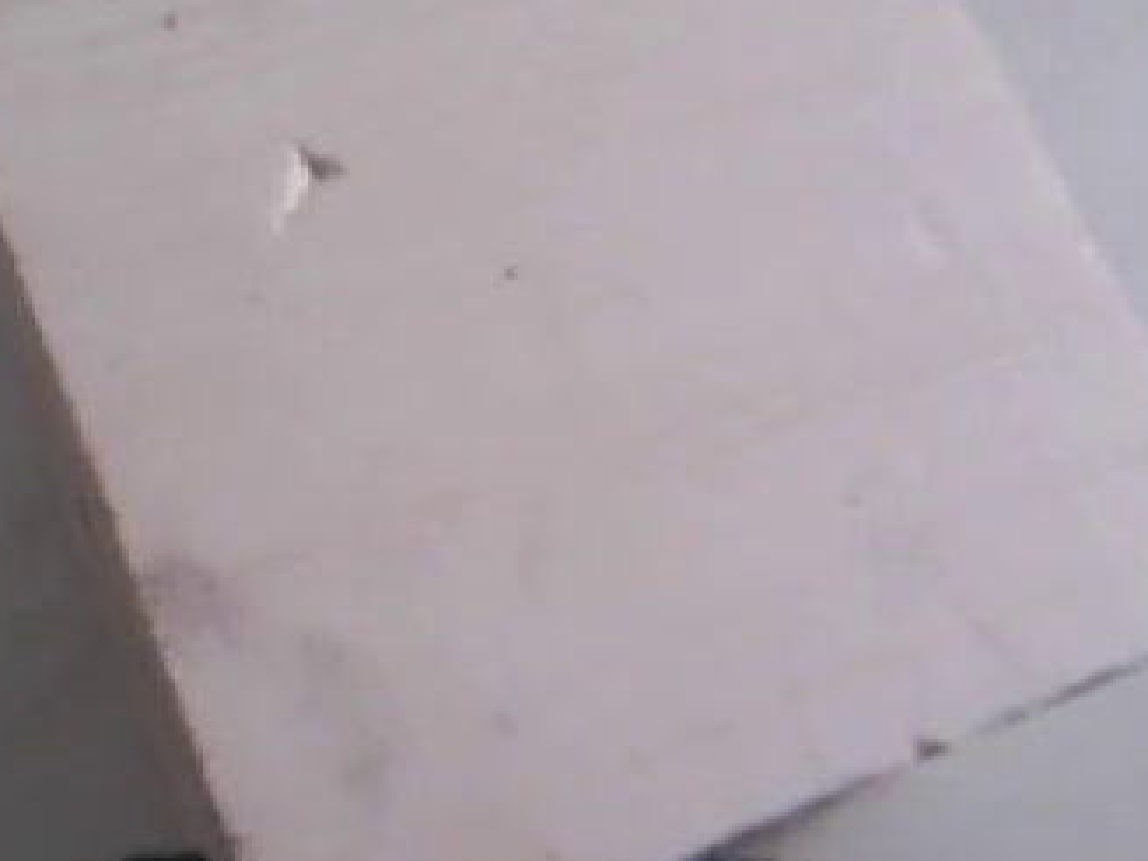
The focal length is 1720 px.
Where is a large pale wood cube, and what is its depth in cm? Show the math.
Location: (621, 411)
Edge pixels: (92, 525), (1028, 124)
Size in the image = √((1028 − 92)² + (525 − 124)²) = 1018 px
Real size ≈ 8.2 cm
Depth = focal length × real size ÷ size in the image = 1720 × 8.2 ÷ 1018 = 13.9 cm
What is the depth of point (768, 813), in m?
0.12
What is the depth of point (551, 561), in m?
0.12
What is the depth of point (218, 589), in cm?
12.0
